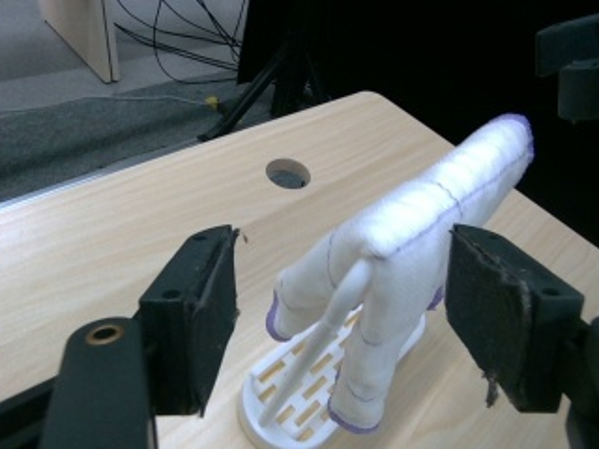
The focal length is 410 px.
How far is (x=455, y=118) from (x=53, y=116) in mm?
1258

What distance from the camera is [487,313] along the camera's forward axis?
0.264 feet

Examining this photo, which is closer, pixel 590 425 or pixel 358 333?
pixel 590 425

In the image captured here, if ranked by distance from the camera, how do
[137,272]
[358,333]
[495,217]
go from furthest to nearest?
[495,217]
[137,272]
[358,333]

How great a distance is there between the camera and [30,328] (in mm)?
277

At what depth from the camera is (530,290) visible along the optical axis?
0.07 m

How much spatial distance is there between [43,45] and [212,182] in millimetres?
1634

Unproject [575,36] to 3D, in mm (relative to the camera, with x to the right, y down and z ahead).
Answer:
(143, -98, 205)

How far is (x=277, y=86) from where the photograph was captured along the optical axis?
58.42 inches

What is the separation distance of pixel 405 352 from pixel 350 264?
0.19 metres

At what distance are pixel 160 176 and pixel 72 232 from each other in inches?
3.80

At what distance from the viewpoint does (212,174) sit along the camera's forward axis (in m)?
0.42

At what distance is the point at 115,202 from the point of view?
36.5 centimetres

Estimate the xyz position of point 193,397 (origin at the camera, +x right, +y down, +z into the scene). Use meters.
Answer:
(-0.019, 0.031, 0.072)

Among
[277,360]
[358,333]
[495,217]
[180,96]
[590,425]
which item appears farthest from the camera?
[180,96]

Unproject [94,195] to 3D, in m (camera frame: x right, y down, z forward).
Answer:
(-0.182, -0.026, 0.365)

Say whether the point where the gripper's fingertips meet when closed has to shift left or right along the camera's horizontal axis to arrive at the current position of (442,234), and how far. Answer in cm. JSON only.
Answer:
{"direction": "right", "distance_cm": 3.6}

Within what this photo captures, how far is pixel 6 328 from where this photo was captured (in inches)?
10.79

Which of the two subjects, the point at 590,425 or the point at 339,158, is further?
the point at 339,158

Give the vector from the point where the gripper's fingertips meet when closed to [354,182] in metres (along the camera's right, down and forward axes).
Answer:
(0.049, -0.055, 0.344)

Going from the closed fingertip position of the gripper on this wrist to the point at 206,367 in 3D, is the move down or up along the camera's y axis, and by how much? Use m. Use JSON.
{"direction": "down", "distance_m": 0.019}

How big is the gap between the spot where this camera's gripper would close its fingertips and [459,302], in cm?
3.3

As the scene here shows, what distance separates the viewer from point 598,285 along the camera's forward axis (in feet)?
1.41

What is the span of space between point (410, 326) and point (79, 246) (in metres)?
0.28

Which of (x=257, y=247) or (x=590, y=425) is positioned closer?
(x=590, y=425)

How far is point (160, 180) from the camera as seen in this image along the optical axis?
1.296 feet

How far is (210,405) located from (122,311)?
3.72 inches
